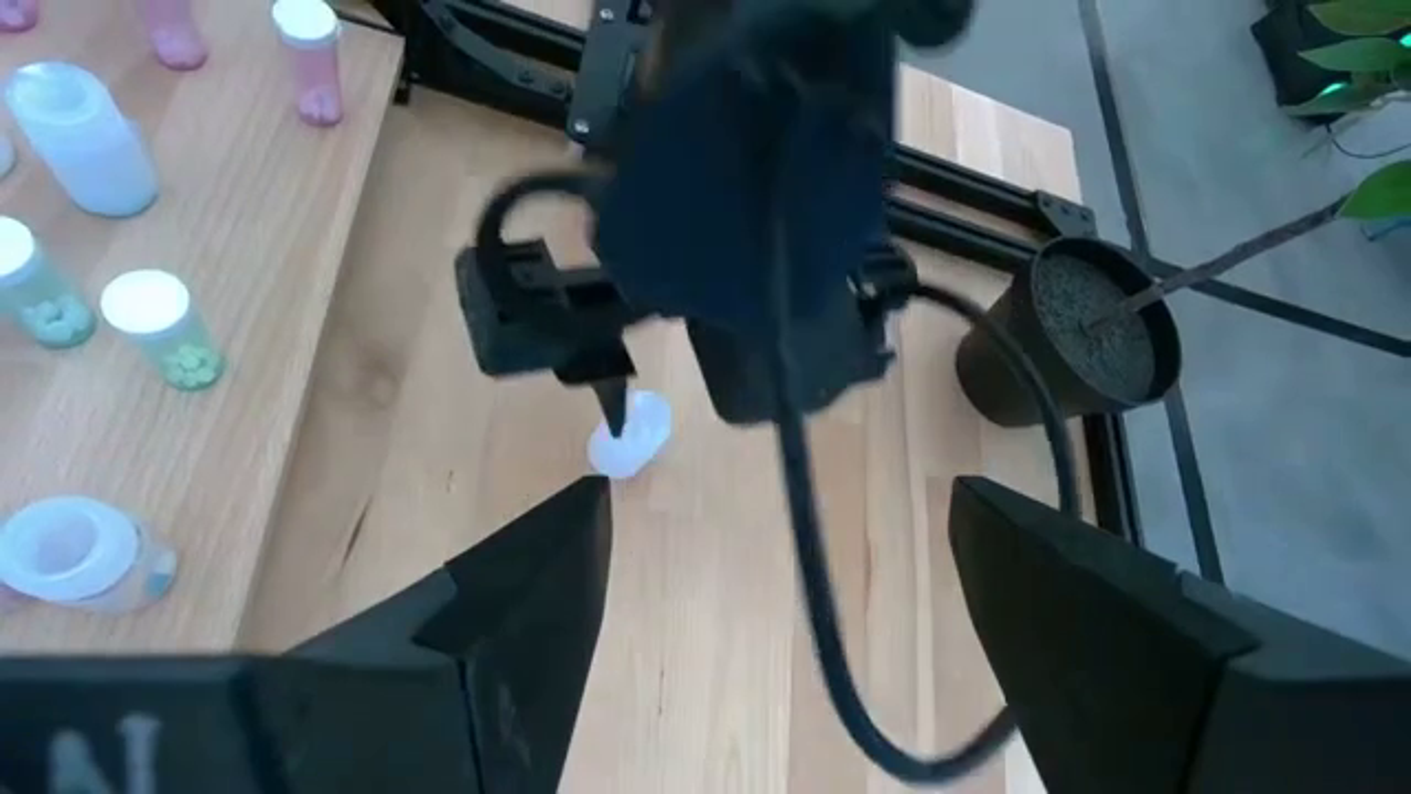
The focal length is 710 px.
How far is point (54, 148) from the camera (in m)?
0.29
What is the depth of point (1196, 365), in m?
2.05
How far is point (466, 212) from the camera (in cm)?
43.9
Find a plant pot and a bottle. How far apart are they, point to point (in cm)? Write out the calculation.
Plant pot: pixel (1110, 367), depth ≈ 45.8 cm
Bottle: pixel (84, 142), depth ≈ 28.7 cm
Gap across the image ≈ 52.6 cm
Depth gap = 45.8 - 28.7 = 17.1 cm
Straight-line distance = √(gap across the image² + depth gap²) = √(52.6² + 17.1²) = 55.3 cm
